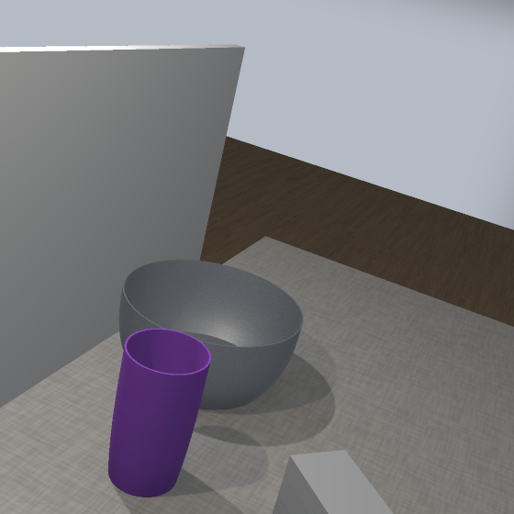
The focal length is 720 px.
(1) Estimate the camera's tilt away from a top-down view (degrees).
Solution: 68
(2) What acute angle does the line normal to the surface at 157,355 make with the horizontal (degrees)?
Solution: 0
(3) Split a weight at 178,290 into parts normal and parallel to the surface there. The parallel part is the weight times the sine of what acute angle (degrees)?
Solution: 81
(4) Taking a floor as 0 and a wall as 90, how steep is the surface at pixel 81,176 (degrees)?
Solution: 90
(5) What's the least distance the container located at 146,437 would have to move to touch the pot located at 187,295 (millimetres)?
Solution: 64
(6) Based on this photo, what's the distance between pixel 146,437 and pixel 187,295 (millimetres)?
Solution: 352
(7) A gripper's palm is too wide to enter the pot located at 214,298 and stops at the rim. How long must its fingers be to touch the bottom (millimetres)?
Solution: 98
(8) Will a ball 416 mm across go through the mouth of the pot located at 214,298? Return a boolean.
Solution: False
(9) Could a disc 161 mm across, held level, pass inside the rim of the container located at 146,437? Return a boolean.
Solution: False
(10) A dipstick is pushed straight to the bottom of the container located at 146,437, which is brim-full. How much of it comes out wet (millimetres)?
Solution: 135
